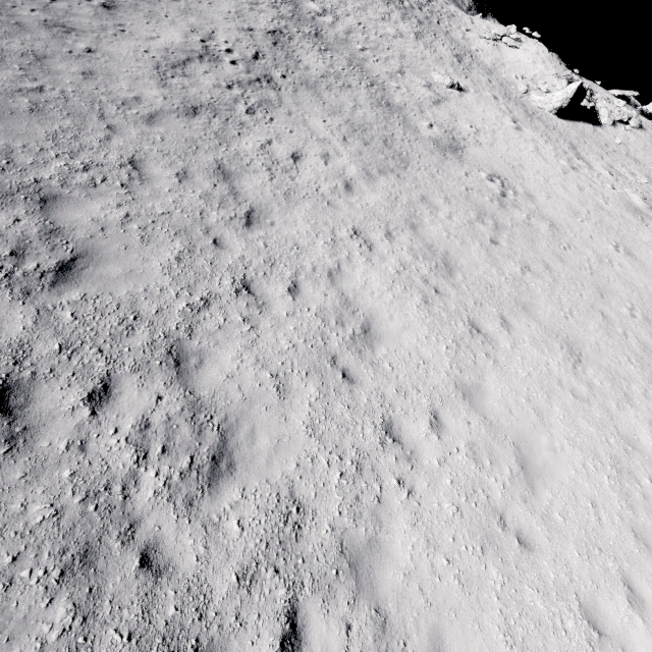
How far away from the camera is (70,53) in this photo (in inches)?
349

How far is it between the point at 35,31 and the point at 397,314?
479 inches

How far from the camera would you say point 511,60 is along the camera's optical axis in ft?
95.1

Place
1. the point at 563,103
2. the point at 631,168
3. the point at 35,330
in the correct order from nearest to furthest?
the point at 35,330, the point at 631,168, the point at 563,103

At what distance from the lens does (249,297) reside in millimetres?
6820

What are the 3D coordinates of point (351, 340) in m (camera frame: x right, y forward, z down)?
(0.57, 7.21, 0.33)

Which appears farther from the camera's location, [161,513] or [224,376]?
[224,376]

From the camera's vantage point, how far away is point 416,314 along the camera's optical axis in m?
8.30

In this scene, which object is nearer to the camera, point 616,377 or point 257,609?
point 257,609

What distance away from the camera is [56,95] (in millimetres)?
7781

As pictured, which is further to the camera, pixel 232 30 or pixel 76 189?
pixel 232 30

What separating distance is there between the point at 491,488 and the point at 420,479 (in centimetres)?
147

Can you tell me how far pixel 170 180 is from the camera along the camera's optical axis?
7836mm

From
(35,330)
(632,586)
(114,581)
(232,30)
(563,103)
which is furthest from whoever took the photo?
(563,103)

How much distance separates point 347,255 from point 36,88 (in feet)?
27.2

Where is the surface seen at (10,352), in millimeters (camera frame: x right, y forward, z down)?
(-4432, 4582, 379)

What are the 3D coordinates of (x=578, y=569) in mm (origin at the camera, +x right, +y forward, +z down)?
(4369, 5648, 4228)

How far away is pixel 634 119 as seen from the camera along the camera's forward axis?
28.2 m

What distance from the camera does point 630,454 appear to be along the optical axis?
24.3ft

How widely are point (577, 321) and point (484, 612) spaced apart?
27.9ft

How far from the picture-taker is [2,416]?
415 centimetres

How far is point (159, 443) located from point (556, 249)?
14282mm

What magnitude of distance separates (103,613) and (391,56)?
1119 inches
